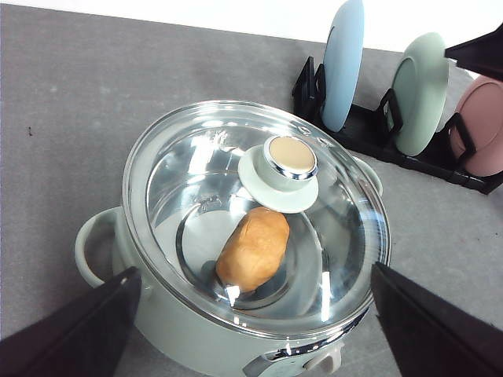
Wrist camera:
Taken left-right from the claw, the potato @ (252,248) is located 0.5 centimeters left.
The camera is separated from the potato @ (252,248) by 32.4 centimeters.
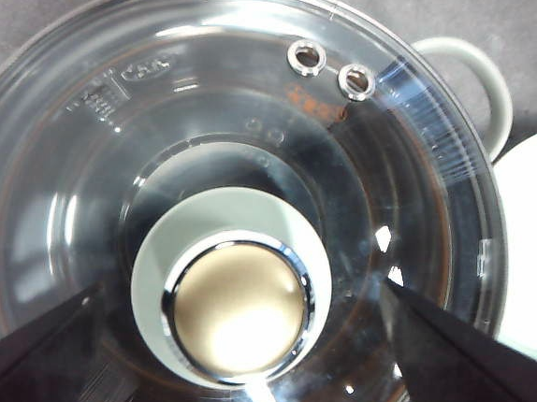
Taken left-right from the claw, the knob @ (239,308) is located 0.3 centimeters left.
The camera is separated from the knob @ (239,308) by 12.4 centimeters.
